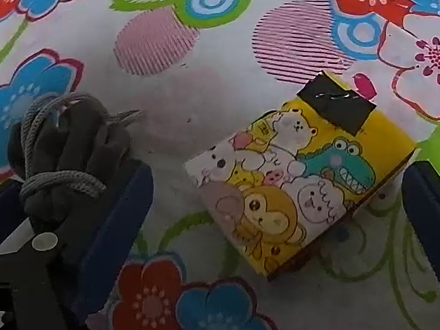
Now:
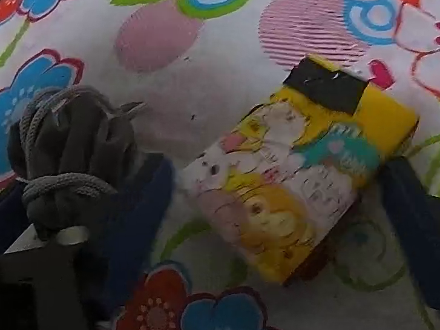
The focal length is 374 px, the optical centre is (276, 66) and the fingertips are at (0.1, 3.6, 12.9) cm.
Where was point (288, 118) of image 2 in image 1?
[296, 127]
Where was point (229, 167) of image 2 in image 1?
[235, 163]
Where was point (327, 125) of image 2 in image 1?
[330, 139]
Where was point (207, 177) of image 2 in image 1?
[213, 169]
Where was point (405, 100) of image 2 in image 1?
[386, 112]
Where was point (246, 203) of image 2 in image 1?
[246, 199]
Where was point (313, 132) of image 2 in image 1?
[317, 144]
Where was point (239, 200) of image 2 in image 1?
[239, 195]
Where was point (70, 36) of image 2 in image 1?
[69, 37]
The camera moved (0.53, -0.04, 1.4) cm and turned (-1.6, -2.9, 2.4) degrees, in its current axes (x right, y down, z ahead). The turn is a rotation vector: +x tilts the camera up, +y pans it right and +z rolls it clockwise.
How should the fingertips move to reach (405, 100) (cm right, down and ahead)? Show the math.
In image 1: (386, 112)
Lens distortion: small
Without the rotation = (386, 112) rotated by (1.6, 2.9, -2.4) degrees = (408, 97)
Shift in x = 408 - 405 = 3 px, too small to triangulate
Estimated depth: about 15.3 cm
Right of the camera: about 5.5 cm
Down from the camera: about 1.5 cm
Offset = (right, down, depth) - fingertips = (5.5, 1.5, 15.3) - (0.1, 3.6, 12.9) = (5.4, -2.1, 2.4) cm
Between the fingers? no
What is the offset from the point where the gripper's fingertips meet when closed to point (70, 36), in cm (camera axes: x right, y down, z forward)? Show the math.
In image 1: (69, 37)
Lens distortion: large, but it has little effect on this depth
Without the rotation = (69, 37) rotated by (1.6, 2.9, -2.4) degrees = (91, 35)
Shift in x = 91 - 70 = 21 px
Pixels from centre = 91 - 276 = -185 px
Depth = (focal length * move right - pixels from centre * move ahead) / shift = (374 * 0.53 - (-185) * 1.4) / 21 = (198.22 - (-259)) / 21 = 457.22 / 21 = 21.8 cm
Right of the camera: about -13.5 cm
Down from the camera: about -2.0 cm
Offset = (right, down, depth) - fingertips = (-13.5, -2.0, 21.8) - (0.1, 3.6, 12.9) = (-13.6, -5.6, 8.9) cm
Between the fingers? no
